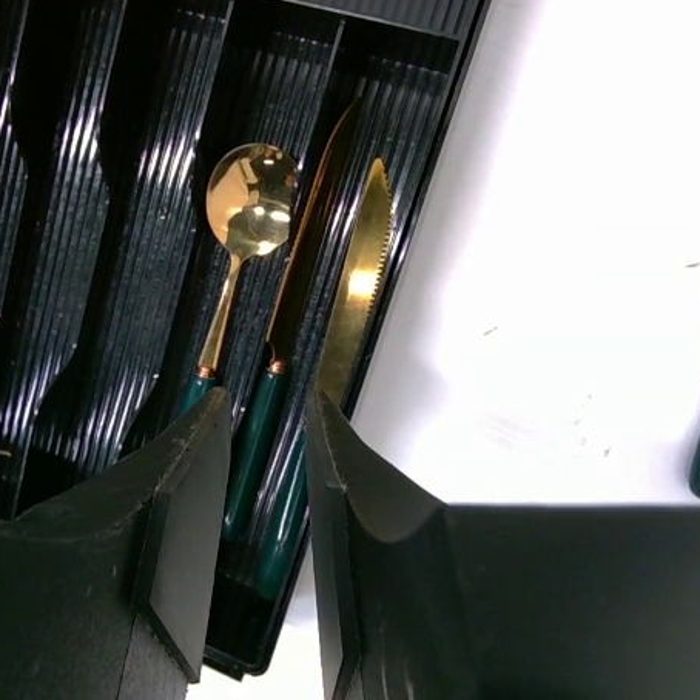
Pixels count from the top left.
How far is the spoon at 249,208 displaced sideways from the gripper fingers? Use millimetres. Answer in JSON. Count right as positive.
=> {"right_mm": -10}
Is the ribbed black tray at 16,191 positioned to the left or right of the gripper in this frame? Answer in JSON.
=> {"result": "left"}
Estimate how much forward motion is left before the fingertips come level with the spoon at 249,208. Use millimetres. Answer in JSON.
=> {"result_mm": 103}
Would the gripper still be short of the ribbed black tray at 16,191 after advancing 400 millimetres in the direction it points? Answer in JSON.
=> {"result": false}
